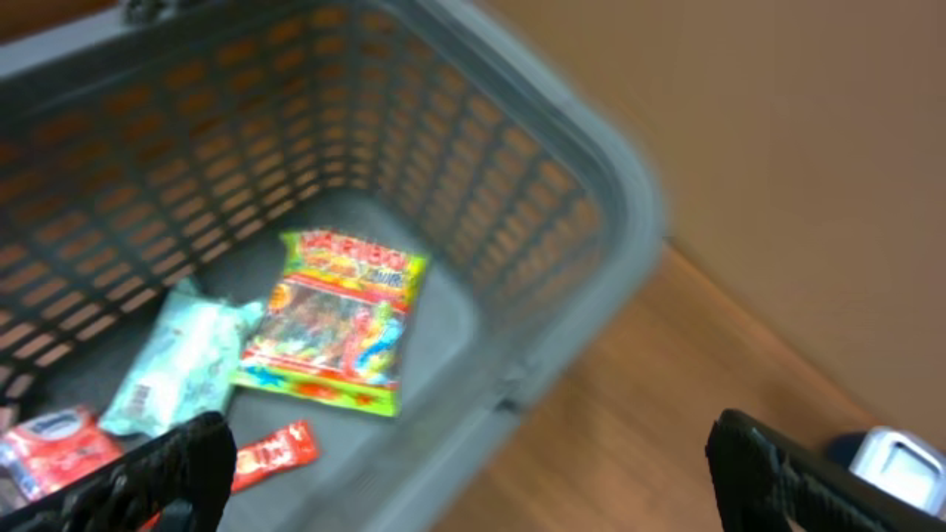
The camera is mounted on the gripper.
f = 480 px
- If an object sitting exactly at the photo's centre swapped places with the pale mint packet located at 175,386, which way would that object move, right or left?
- Left
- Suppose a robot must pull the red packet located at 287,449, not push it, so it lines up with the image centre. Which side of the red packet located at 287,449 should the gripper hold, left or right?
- Right
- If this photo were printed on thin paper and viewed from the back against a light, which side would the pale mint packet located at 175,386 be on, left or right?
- Right
